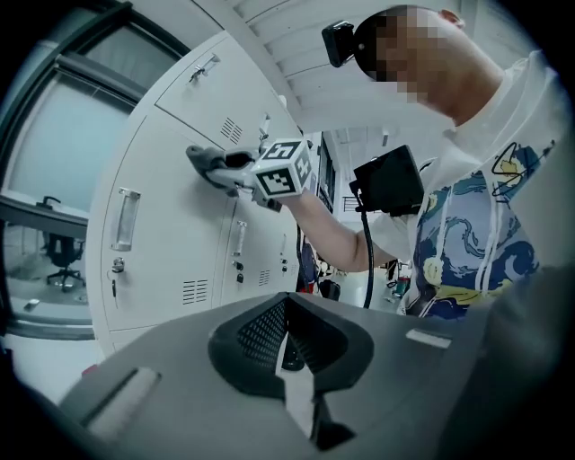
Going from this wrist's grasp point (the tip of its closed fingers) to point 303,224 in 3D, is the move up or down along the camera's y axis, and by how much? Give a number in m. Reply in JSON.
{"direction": "up", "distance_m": 0.062}

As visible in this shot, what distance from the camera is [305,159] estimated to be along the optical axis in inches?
8.19

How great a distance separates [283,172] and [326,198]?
161.22 inches

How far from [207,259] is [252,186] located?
0.730 feet

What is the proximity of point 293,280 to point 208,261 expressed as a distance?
1.867 ft

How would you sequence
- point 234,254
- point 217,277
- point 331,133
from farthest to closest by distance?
point 331,133 → point 234,254 → point 217,277

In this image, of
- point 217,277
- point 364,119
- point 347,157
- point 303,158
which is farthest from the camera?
point 347,157

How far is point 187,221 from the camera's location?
0.852ft

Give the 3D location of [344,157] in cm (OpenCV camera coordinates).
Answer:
(212.3, -264.7, 454.2)

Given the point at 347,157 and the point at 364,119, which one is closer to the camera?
the point at 364,119

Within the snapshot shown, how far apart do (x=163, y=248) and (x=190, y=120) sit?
288mm

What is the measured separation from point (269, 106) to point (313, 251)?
121.3 cm

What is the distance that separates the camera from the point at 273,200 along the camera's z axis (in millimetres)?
306

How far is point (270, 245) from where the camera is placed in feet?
1.82

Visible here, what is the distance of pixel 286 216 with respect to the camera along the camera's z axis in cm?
64.9

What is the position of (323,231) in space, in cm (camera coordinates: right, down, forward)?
(8.1, 0.7, 30.0)

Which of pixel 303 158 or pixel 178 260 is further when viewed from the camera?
pixel 178 260

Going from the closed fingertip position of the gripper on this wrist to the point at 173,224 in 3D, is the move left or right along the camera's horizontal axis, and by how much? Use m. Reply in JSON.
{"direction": "left", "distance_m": 0.244}

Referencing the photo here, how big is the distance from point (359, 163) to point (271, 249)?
5593 mm

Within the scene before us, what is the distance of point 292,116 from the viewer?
56.17 inches

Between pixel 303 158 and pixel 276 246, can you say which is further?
pixel 276 246

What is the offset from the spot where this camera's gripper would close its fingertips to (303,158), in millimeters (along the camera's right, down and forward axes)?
(17, -165, 92)

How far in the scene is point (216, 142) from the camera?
11.59 inches

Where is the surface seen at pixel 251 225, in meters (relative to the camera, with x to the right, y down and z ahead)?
(-0.123, -0.010, 0.444)

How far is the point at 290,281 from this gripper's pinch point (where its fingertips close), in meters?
0.68

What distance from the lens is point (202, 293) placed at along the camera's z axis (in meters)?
0.30

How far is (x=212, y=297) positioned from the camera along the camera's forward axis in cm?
32.1
